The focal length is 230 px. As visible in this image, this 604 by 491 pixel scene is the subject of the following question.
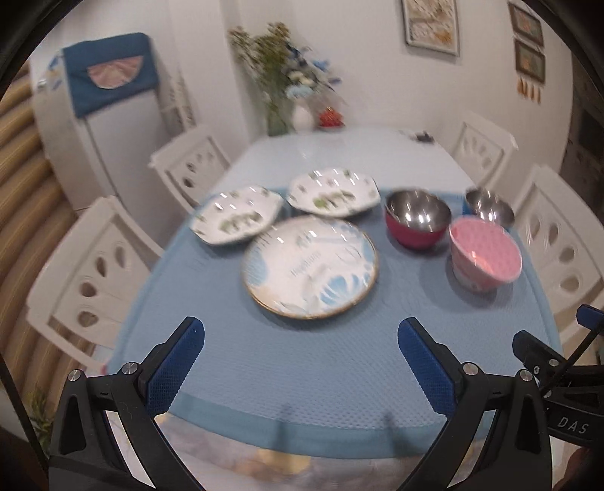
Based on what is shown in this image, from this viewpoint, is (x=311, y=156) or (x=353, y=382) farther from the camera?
(x=311, y=156)

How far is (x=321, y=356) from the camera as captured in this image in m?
0.258

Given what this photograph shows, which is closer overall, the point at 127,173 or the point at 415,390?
the point at 415,390

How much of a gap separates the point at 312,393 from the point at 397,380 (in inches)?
3.90

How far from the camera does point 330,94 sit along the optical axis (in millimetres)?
847

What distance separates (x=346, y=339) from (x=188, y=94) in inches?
41.10

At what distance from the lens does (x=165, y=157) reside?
548 mm

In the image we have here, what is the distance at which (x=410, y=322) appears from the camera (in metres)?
0.096

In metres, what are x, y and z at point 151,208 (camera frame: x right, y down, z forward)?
(-0.763, -0.226, 1.010)

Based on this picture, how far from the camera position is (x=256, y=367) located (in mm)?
257

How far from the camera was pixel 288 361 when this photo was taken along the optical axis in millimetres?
258

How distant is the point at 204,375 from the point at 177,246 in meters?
0.288

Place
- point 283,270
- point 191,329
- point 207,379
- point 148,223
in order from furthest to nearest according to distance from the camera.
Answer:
1. point 148,223
2. point 283,270
3. point 207,379
4. point 191,329

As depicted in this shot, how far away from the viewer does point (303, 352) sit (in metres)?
0.265

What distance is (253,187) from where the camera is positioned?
507 mm

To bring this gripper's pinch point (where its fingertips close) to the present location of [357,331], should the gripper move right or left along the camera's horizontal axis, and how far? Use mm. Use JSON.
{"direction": "right", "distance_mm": 73}

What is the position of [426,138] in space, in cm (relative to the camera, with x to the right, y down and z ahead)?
(50.3, -45.2, 74.5)

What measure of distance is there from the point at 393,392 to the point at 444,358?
0.192m

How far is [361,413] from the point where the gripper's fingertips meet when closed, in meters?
0.170

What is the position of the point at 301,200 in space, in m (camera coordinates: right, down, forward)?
(0.003, -0.107, 0.475)

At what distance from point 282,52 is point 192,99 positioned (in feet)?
1.384

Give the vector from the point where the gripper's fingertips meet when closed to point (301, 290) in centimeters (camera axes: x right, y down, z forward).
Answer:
(0.2, 2.0, 19.9)

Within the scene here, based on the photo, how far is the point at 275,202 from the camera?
0.461 m

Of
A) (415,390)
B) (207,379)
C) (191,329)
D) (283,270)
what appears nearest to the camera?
(191,329)

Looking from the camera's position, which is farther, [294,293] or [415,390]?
[294,293]

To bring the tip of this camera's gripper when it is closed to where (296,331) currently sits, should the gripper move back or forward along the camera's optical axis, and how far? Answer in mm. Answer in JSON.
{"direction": "forward", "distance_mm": 157}

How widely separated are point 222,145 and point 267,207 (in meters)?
0.629
